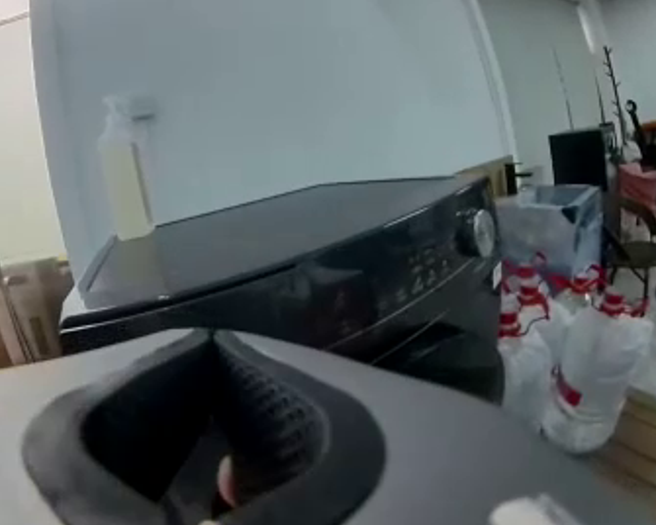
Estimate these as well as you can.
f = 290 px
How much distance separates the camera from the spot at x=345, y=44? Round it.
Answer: 106cm
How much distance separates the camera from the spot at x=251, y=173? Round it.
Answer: 99cm
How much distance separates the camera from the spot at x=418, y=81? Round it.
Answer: 129cm
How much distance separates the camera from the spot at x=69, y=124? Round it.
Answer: 63cm
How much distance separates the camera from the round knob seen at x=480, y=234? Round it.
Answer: 41cm
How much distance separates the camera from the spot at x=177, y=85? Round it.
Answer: 78cm
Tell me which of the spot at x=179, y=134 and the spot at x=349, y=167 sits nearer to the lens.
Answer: The spot at x=179, y=134
